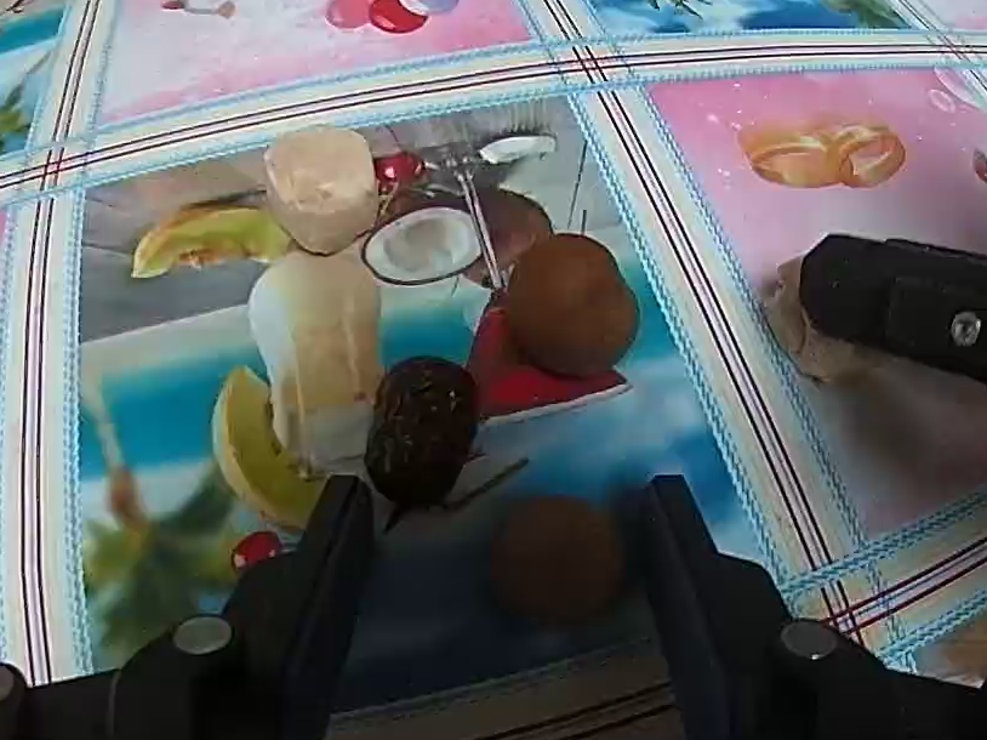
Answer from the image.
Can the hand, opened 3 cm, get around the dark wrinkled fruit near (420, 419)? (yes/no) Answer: yes
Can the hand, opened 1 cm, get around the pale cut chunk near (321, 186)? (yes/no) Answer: no
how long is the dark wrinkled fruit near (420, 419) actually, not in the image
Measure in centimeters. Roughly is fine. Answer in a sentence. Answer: From one end to the other, the dark wrinkled fruit near (420, 419) is roughly 3 cm.
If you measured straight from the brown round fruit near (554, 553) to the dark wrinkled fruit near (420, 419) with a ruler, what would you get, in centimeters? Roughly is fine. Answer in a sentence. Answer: A straight line from the brown round fruit near (554, 553) to the dark wrinkled fruit near (420, 419) would be 3 cm long.
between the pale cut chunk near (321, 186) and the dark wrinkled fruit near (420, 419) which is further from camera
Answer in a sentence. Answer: Comparing how far the pale cut chunk near (321, 186) and the dark wrinkled fruit near (420, 419) are from the camera, the farther is the pale cut chunk.
